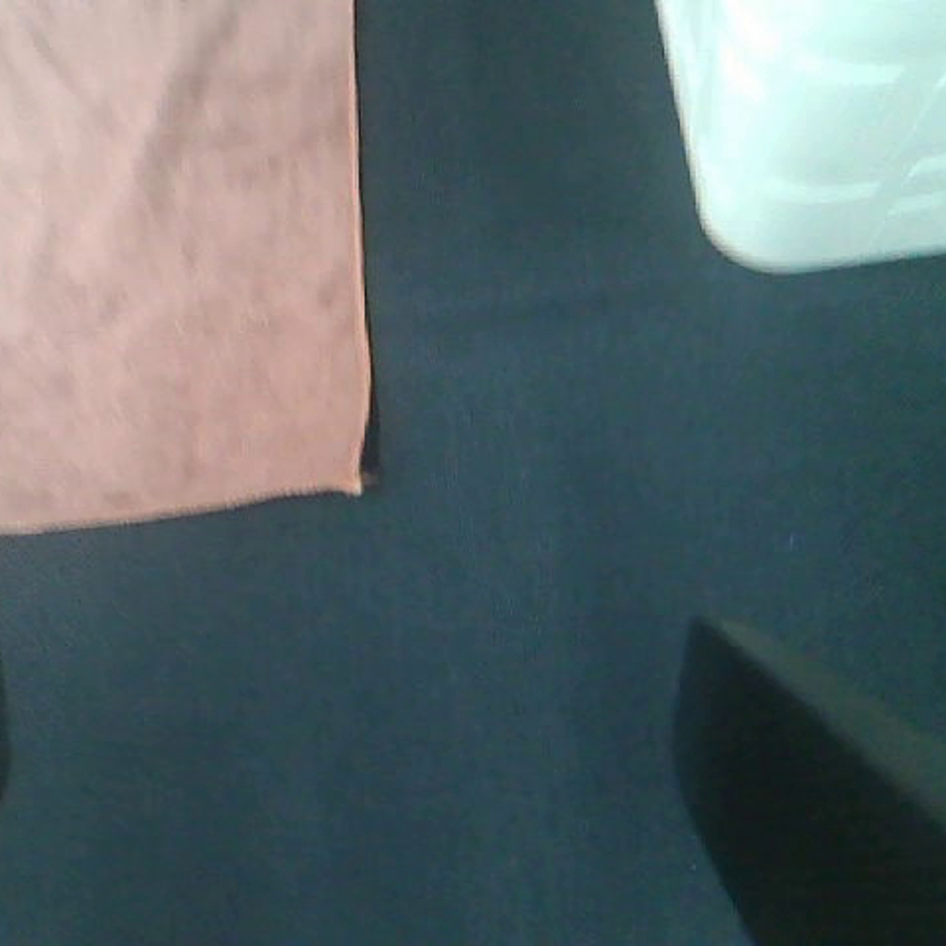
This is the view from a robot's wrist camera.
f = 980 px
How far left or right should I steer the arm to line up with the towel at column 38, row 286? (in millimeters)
129 millimeters to the left

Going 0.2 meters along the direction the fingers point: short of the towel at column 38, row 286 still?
yes

